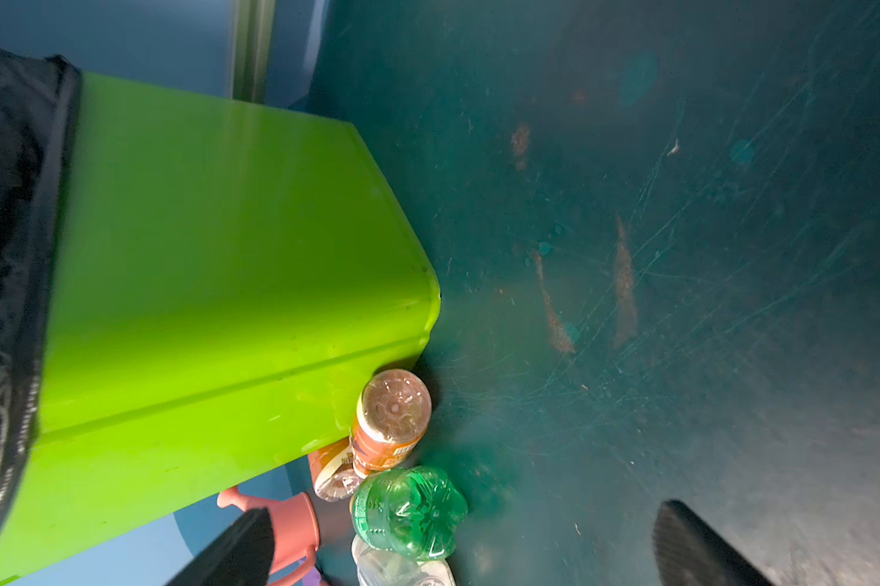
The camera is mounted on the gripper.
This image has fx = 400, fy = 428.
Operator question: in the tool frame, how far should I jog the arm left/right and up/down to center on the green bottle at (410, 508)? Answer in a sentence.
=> You'd move 2.7 centimetres to the left and 17.2 centimetres down.
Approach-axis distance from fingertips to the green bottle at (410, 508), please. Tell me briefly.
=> The green bottle at (410, 508): 13.5 centimetres.
